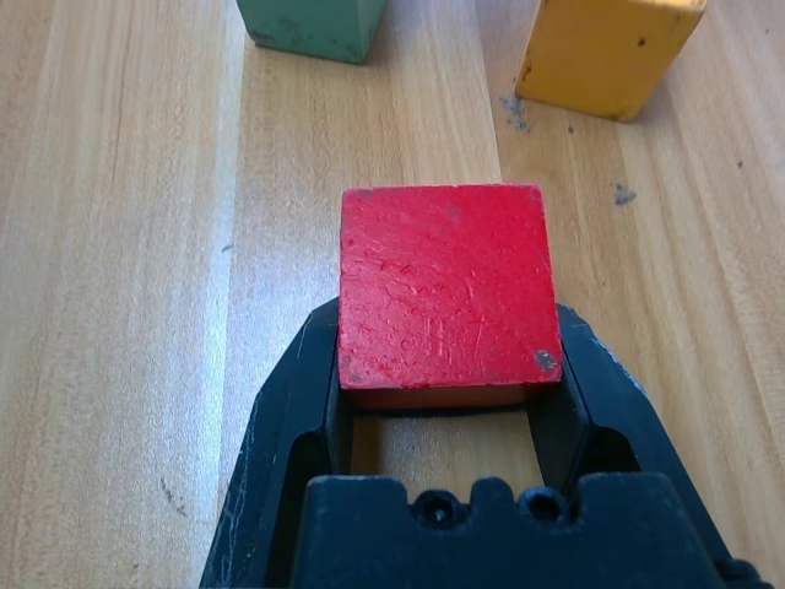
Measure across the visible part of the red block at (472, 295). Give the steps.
True size ≈ 4.2 cm
Edge pixels: (340, 298), (553, 294)
Size in the image = √((553 - 340)² + (298 - 294)²) = 213 px
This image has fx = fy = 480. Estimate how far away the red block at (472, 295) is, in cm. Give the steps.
Distance from the camera = focal length · true size / size in the image = 480 · 4.2 / 213 = 9.5 cm
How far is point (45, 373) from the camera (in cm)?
13.5
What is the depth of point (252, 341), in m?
0.138
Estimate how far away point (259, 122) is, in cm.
16.4
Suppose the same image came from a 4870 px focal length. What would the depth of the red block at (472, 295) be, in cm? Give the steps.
Distance from the camera = focal length · true size / size in the image = 4870 · 4.2 / 213 = 96.0 cm
